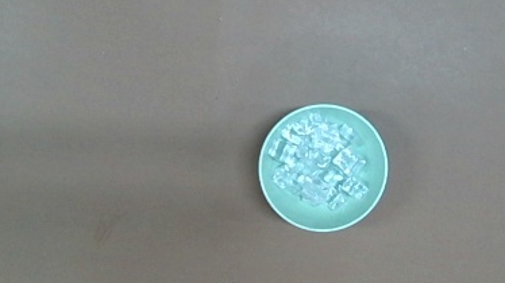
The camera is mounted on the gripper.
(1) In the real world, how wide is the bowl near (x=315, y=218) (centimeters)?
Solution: ~13.9 cm
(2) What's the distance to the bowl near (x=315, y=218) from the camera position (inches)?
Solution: ~22.6 in
